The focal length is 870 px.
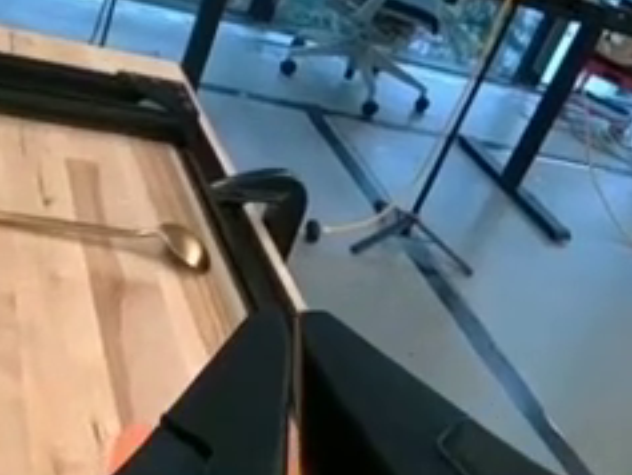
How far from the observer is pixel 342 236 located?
261.9 cm

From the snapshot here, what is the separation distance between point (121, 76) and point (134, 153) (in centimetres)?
10.5

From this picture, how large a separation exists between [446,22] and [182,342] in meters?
3.46

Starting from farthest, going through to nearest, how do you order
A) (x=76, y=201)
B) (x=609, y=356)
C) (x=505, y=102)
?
(x=505, y=102) > (x=609, y=356) > (x=76, y=201)

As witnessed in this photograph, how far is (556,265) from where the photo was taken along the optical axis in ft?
9.92

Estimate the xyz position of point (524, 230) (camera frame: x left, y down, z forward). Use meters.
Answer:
(-0.720, -0.028, 3.178)

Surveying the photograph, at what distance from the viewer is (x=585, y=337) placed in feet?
8.68

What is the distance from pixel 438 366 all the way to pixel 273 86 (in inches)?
63.29

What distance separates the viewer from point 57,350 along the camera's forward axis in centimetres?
43.4

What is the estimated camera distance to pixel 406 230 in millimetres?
2820

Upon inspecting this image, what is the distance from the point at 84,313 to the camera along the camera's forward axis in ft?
1.53

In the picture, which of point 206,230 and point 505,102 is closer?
point 206,230

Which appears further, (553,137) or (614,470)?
(553,137)

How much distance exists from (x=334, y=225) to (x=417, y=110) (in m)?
1.33

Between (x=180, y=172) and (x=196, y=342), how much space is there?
20.2 centimetres

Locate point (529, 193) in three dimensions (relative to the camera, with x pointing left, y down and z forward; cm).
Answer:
(-80.2, -17.4, 344.1)

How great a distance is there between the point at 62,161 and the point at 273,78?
2950mm

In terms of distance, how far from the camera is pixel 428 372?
2.18 m

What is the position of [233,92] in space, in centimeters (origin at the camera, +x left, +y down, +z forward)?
(32.6, -56.1, 331.0)

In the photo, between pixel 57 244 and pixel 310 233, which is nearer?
pixel 57 244

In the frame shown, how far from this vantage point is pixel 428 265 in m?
2.68

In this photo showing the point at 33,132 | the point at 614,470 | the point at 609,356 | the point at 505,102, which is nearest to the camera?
the point at 33,132

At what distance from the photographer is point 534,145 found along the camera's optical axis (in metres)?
3.47
